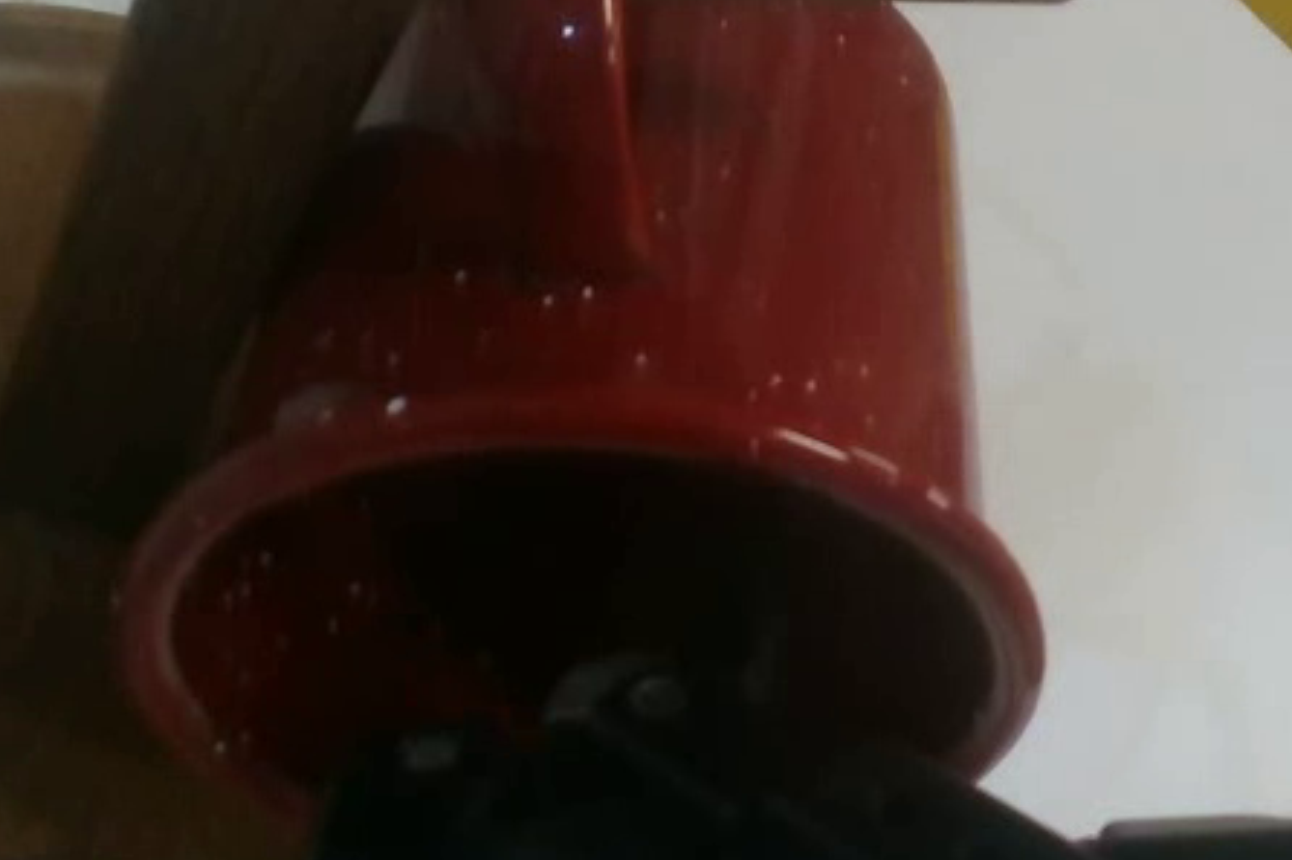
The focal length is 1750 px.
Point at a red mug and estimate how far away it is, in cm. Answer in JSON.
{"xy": [606, 380], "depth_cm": 16.0}
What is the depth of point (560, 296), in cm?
16.7
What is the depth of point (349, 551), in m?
0.21
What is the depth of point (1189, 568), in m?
0.36
